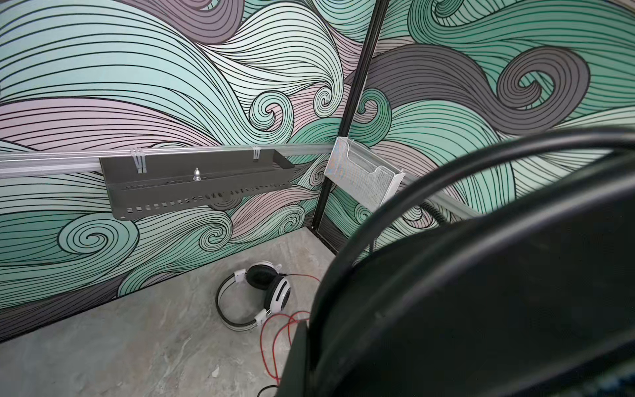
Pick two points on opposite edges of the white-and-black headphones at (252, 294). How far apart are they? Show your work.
Real size ≈ 16.8 cm
Endpoints: (240, 269), (264, 320)
Apparent size = √((264 − 240)² + (320 − 269)²) = 56 px
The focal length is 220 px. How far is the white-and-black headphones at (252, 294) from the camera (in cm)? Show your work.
Depth = focal length × real size / apparent size = 220 × 16.8 / 56 = 66.0 cm
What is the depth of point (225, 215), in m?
0.755
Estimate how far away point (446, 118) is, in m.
0.639
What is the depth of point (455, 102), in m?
0.617
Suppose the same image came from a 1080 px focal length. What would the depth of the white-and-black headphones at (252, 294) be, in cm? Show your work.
Depth = focal length × real size / apparent size = 1080 × 16.8 / 56 = 324.0 cm
